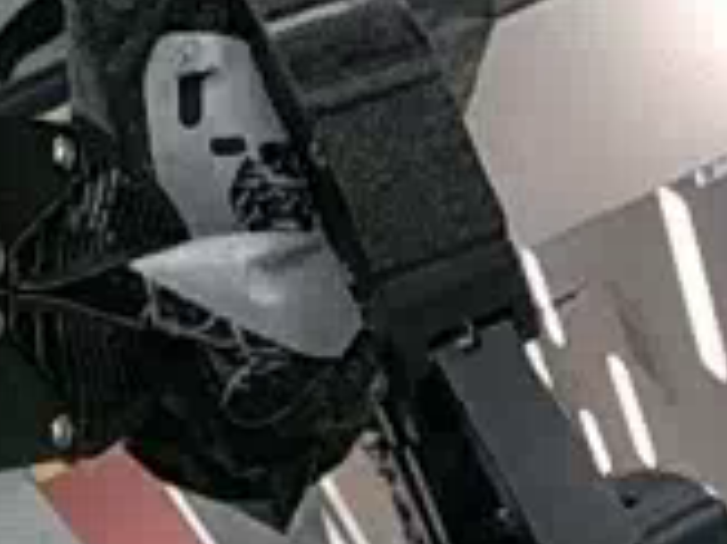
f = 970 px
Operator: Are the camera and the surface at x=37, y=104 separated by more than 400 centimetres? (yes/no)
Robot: no
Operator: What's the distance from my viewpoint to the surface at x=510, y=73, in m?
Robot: 2.498 metres, roughly.
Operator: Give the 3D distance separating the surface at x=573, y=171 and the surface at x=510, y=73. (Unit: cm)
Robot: Just about 33.6 centimetres.
